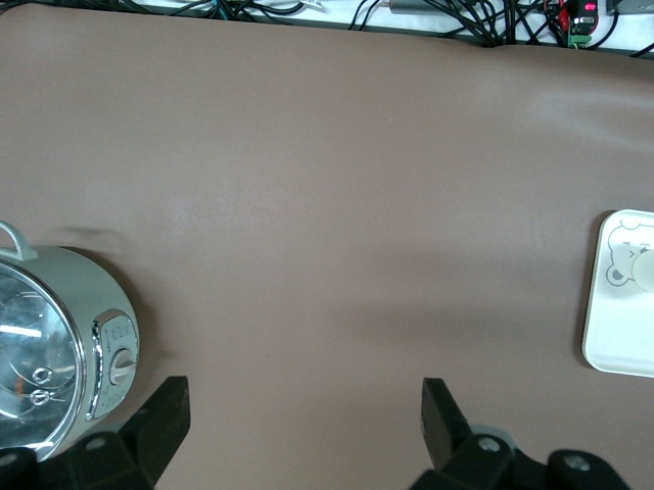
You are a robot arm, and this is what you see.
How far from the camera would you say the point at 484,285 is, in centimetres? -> 53.6 cm
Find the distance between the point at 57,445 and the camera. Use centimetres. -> 41.2 cm
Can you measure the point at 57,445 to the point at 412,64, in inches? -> 24.1 in
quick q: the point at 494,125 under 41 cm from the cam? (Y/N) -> N
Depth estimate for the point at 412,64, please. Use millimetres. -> 527 mm
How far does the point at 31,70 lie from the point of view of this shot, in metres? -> 0.521 m
